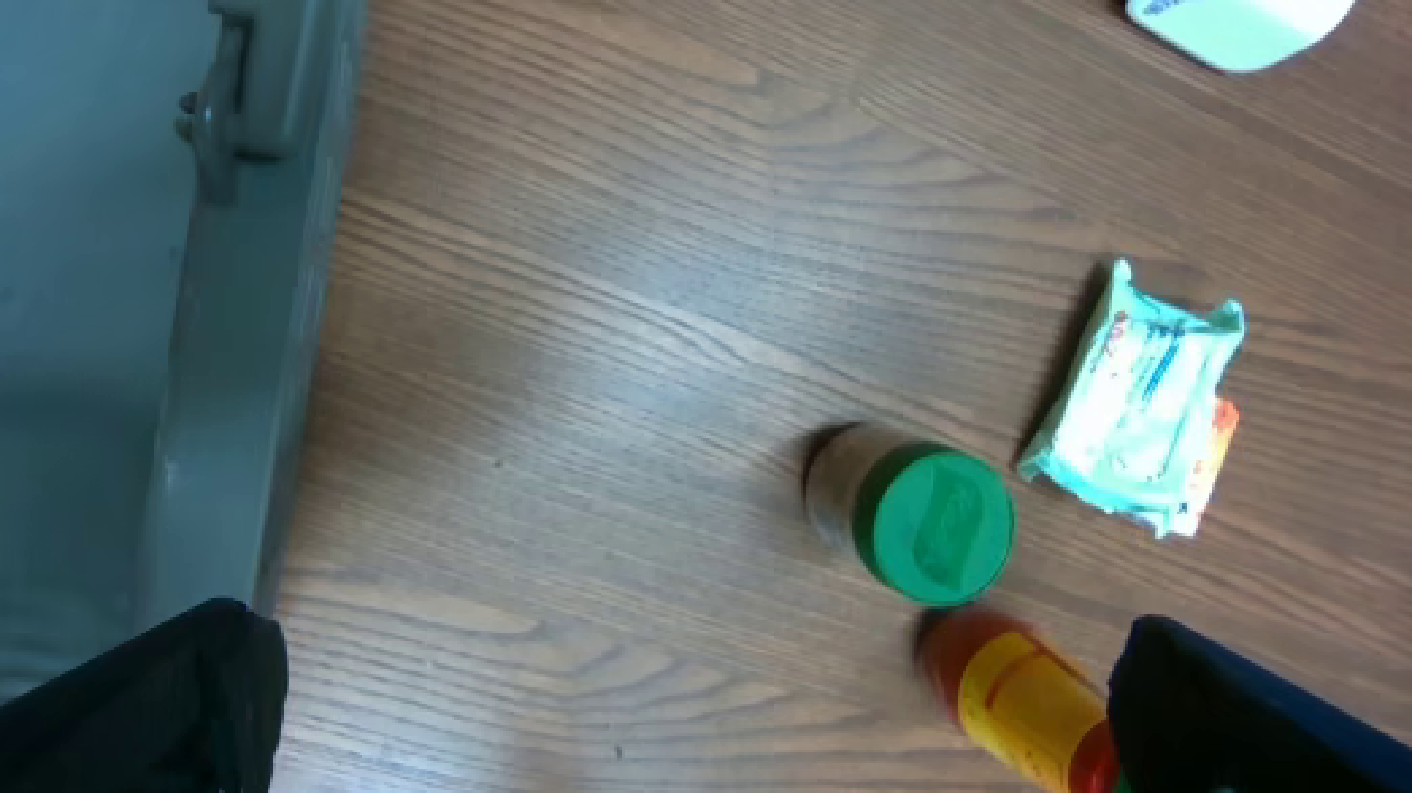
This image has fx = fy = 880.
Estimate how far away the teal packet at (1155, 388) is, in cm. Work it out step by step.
Actual span ≈ 11.1 cm
Opposite edges: (1101, 511), (1189, 313)
Apparent span = √((1189 − 1101)² + (511 − 313)²) = 217 px
Distance from the camera = focal length × actual span / apparent span = 880 × 11.1 / 217 = 45.0 cm
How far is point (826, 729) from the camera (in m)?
0.450
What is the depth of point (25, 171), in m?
0.358
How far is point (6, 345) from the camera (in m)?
0.359
